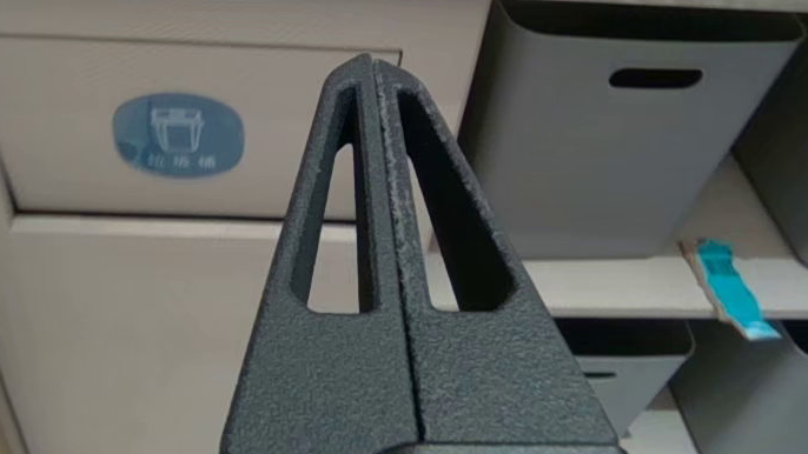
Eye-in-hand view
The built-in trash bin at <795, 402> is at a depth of 927 millimetres.
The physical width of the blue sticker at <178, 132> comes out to 99 millimetres.
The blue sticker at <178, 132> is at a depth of 599 millimetres.
